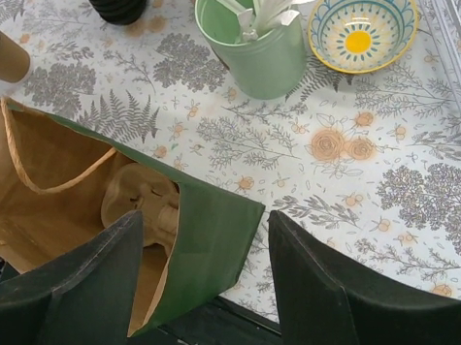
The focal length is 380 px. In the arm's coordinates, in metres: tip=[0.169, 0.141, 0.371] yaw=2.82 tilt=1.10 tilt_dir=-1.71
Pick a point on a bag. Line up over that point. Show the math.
Bag: at (45, 203)
Where the gripper would land: (302, 239)
Gap right in the picture ~ -0.262 m
Gap up in the picture ~ 0.037 m
Picture right, in the arm's axes = (cos(yaw), sin(yaw)) = (cos(2.82), sin(2.82)) = (-0.949, 0.316)
Picture up, in the arm's axes = (-sin(yaw), cos(yaw)) = (-0.316, -0.949)
Move = gap right * picture right + gap up * picture up = -0.262 * (-0.949, 0.316) + 0.037 * (-0.316, -0.949) = (0.237, -0.118) m
Target = tip + move = (0.169, 0.141) + (0.237, -0.118) = (0.406, 0.023) m
Distance to move = sqrt(0.237**2 + (-0.118)**2) = 0.265 m
Already lined up (within 0.02 m)? 0.265 >= 0.02, so no
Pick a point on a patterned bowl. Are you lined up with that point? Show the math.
Patterned bowl: at (361, 28)
Where the gripper would land: (302, 239)
Gap right in the picture ~ 0.090 m
Gap up in the picture ~ 0.269 m
Picture right, in the arm's axes = (cos(yaw), sin(yaw)) = (cos(2.82), sin(2.82)) = (-0.949, 0.316)
Picture up, in the arm's axes = (-sin(yaw), cos(yaw)) = (-0.316, -0.949)
Move = gap right * picture right + gap up * picture up = 0.090 * (-0.949, 0.316) + 0.269 * (-0.316, -0.949) = (-0.170, -0.227) m
Target = tip + move = (0.169, 0.141) + (-0.170, -0.227) = (-0.001, -0.086) m
Distance to move = sqrt((-0.170)**2 + (-0.227)**2) = 0.284 m
Lined up (within 0.02 m)? 0.284 >= 0.02, so no
